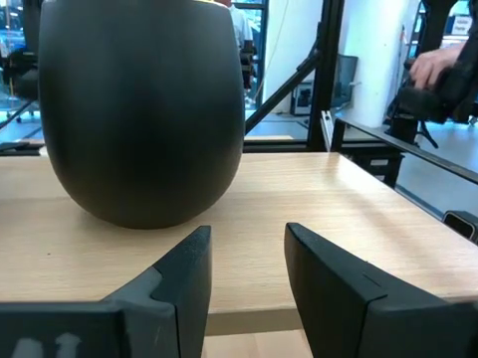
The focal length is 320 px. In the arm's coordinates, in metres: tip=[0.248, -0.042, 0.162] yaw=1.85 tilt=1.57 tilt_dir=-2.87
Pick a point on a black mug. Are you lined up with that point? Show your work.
Black mug: at (142, 110)
Spot straight below the gripper: (240, 322)
Offset right in the picture ~ -0.042 m
Offset up in the picture ~ 0.041 m
Picture right, in the arm's axes = (cos(yaw), sin(yaw)) = (cos(1.85), sin(1.85)) = (-0.276, 0.961)
Picture up, in the arm's axes = (-sin(yaw), cos(yaw)) = (-0.961, -0.276)
Move = offset right * picture right + offset up * picture up = -0.042 * (-0.276, 0.961) + 0.041 * (-0.961, -0.276) = (-0.028, -0.052) m
Target = tip + move = (0.248, -0.042) + (-0.028, -0.052) = (0.220, -0.094) m
Distance to move = sqrt((-0.028)**2 + (-0.052)**2) = 0.059 m
Lined up (within 0.02 m)? 0.059 >= 0.02, so no
